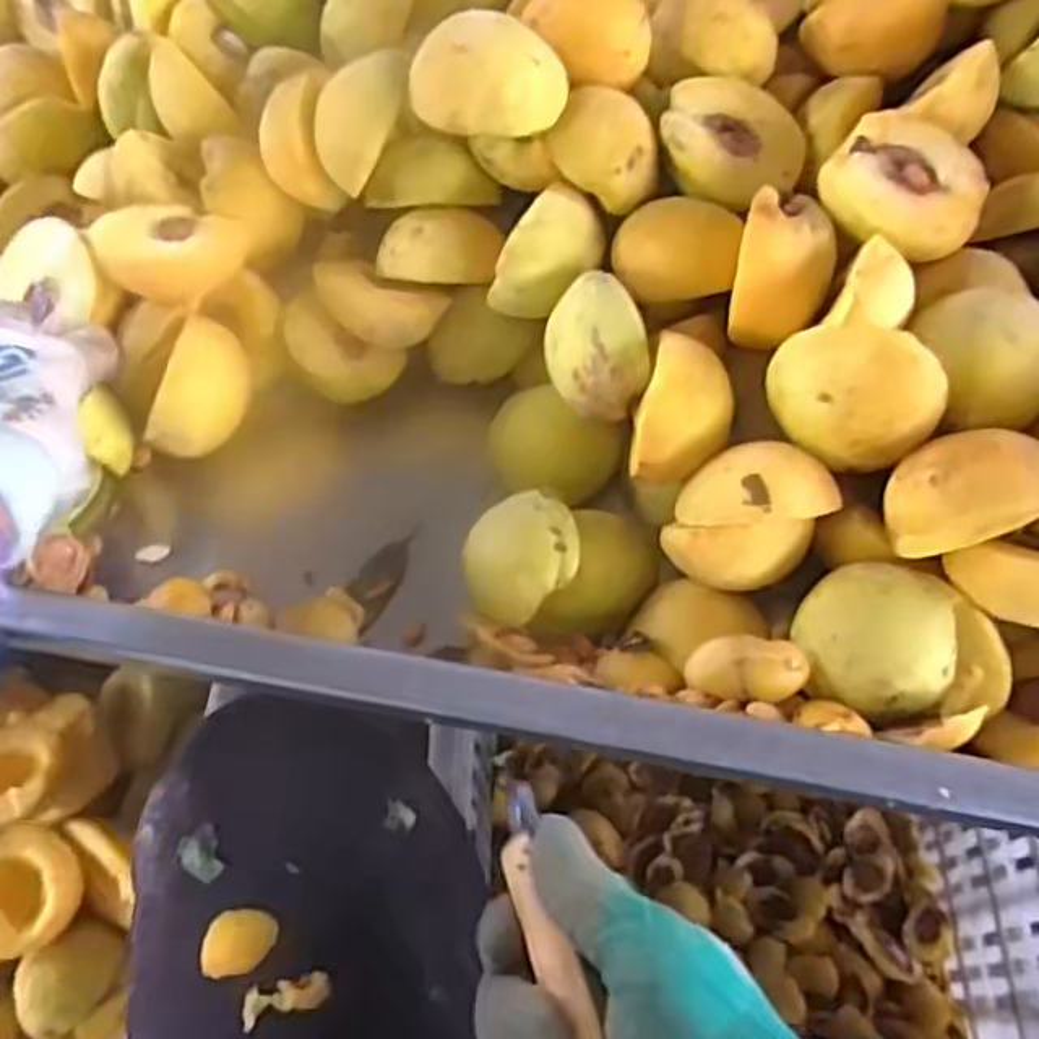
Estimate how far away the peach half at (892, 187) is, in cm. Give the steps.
Edge pixels: (843, 142), (969, 241)
Real size ≈ 7.0 cm
Size in pixels = √((969 - 843)² + (241 - 142)²) = 160 px
Focal length ≈ 940 px
Depth = focal length × real size / size in pixels = 940 × 7.0 / 160 = 41.1 cm
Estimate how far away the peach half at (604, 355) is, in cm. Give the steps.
Edge pixels: (598, 269), (598, 419)
Real size ≈ 6.8 cm
Size in pixels = 419 - 269 = 150 px
Depth = focal length × real size / size in pixels = 940 × 6.8 / 150 = 42.6 cm
